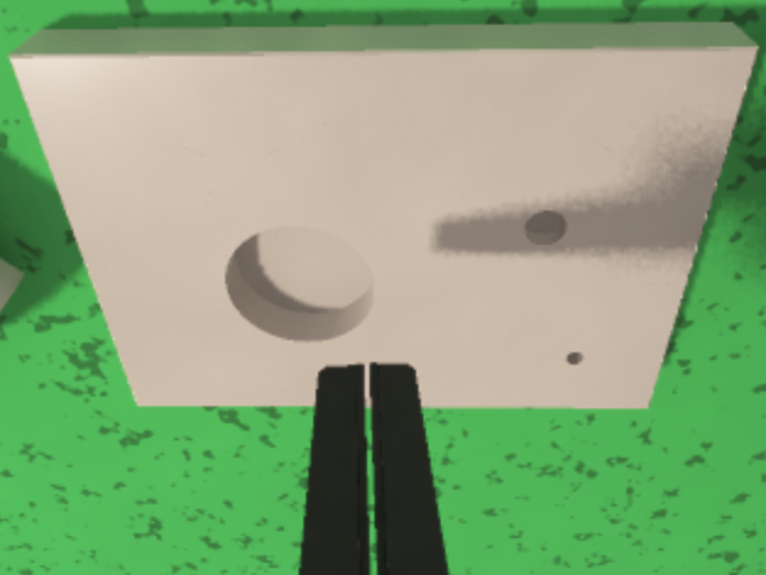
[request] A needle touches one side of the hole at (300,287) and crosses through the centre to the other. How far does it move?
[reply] 3.3 centimeters
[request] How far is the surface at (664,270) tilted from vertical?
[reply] 90 degrees
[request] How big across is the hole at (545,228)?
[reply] 0.9 centimeters
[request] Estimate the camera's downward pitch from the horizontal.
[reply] 50 degrees
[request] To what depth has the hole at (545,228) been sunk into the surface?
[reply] 0.4 centimeters
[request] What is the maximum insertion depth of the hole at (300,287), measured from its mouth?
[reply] 1.0 centimeters
